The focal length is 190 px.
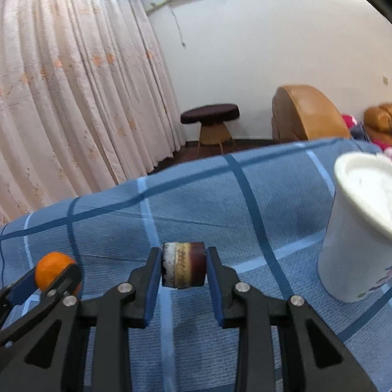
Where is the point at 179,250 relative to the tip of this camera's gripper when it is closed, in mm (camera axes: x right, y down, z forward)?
(-2, -8, -9)

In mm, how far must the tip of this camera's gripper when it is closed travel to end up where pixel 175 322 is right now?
61

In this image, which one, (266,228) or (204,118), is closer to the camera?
(266,228)

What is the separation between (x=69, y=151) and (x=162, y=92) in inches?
53.03

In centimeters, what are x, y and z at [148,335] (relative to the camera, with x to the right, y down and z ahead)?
(-3.8, 11.7, 12.0)

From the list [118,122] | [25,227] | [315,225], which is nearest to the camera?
[315,225]

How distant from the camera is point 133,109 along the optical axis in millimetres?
1568

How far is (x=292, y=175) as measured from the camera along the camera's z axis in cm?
18.5

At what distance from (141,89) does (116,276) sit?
76.49 inches

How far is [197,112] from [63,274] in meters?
1.912

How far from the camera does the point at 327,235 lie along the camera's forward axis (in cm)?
11.9

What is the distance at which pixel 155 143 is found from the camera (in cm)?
192.5

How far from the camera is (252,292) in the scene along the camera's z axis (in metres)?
0.072

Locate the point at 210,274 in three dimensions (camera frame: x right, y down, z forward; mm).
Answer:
(8, 43, 96)

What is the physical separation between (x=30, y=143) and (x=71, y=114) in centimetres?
34.7

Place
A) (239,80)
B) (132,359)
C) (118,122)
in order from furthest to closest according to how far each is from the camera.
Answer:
(239,80) > (118,122) > (132,359)

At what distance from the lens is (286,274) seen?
14.5 centimetres

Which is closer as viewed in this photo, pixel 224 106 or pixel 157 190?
pixel 157 190

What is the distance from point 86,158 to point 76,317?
1.345m

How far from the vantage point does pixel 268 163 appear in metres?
0.195

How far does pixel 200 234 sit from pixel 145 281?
104 millimetres

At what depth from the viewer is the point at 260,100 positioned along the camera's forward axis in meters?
1.962

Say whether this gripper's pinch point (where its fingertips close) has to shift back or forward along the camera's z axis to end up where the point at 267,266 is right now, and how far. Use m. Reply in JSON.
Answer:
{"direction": "forward", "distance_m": 0.030}

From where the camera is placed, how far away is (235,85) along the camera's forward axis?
191.8cm

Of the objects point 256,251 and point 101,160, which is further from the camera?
point 101,160

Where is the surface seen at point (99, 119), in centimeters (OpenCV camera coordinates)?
(-70.9, -58.3, 116.2)

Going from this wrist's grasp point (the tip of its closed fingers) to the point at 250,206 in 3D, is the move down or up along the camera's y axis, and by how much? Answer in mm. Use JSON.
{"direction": "up", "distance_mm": 34}
